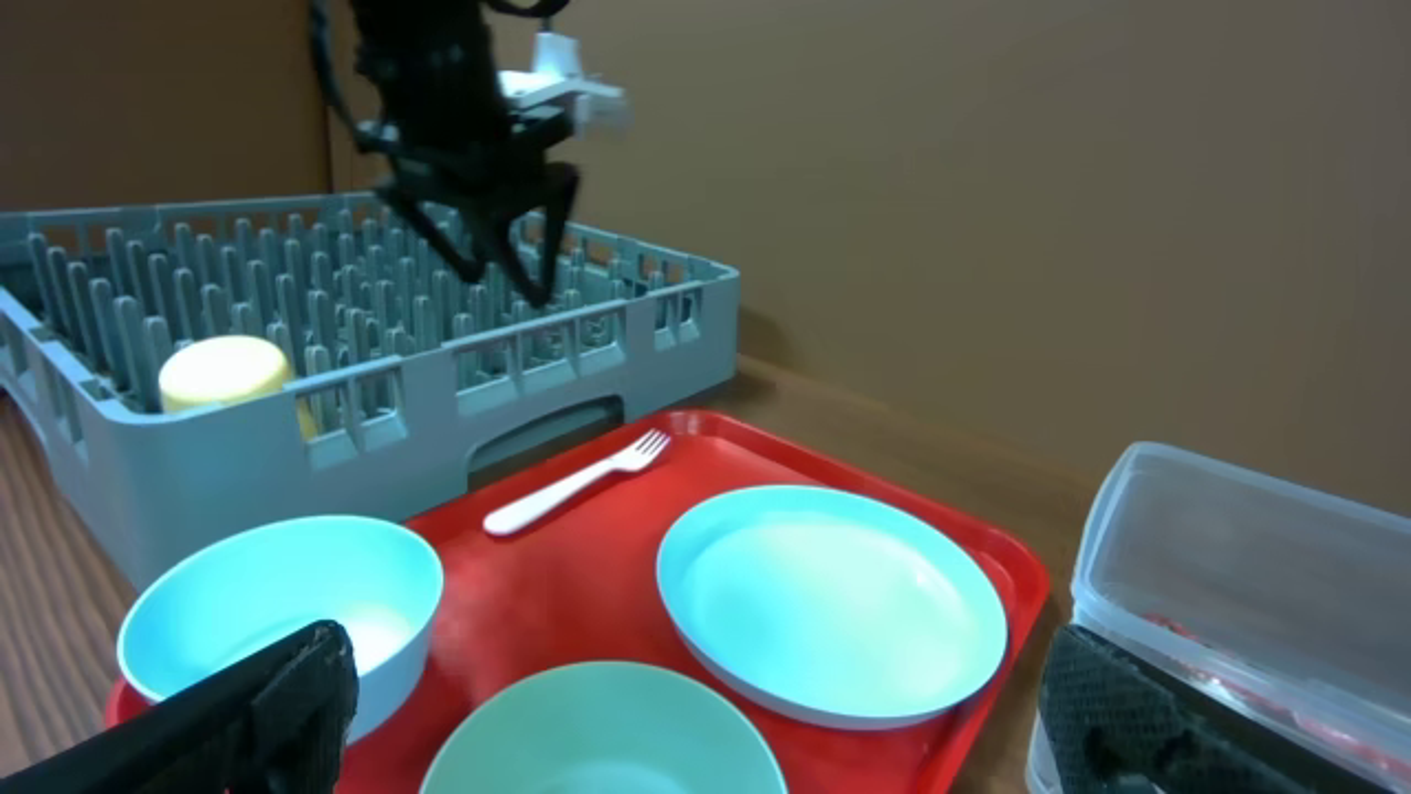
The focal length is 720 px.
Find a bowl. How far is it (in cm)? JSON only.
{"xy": [345, 570], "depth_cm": 34.5}
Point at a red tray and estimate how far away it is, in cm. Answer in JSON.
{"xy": [552, 603], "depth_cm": 37.5}
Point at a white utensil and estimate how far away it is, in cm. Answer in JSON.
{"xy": [633, 459], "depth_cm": 50.5}
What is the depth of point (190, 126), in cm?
81.9
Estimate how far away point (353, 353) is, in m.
0.599
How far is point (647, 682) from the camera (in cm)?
27.5
